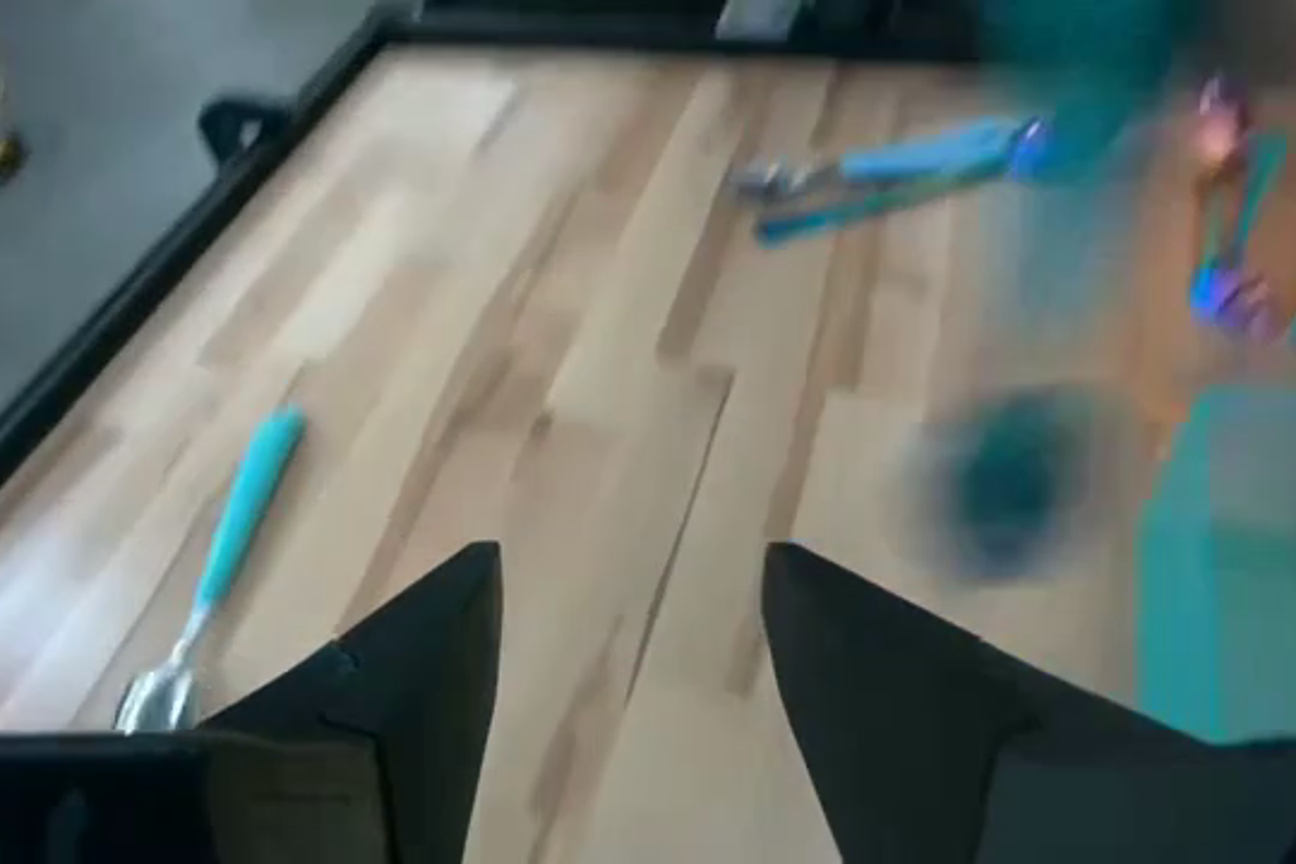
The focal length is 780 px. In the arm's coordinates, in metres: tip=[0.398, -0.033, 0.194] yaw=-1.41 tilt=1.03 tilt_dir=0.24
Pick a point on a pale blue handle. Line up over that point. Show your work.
Pale blue handle: pixel (277, 433)
Spot straight below the gripper: (673, 859)
Error right in the picture ≈ -0.181 m
Error up in the picture ≈ 0.196 m
Picture right, in the arm's axes = (cos(yaw), sin(yaw)) = (cos(-1.41), sin(-1.41)) = (0.160, -0.987)
Picture up, in the arm's axes = (-sin(yaw), cos(yaw)) = (0.987, 0.160)
Move = error right · picture right + error up · picture up = -0.181 · (0.160, -0.987) + 0.196 · (0.987, 0.160) = (0.164, 0.210) m
New position = tip + move = (0.398, -0.033) + (0.164, 0.210) = (0.562, 0.177) m
Length of the move = √(0.164² + 0.210²) = 0.266 m
Already lined up (within 0.02 m)? 0.266 ≥ 0.02, so no
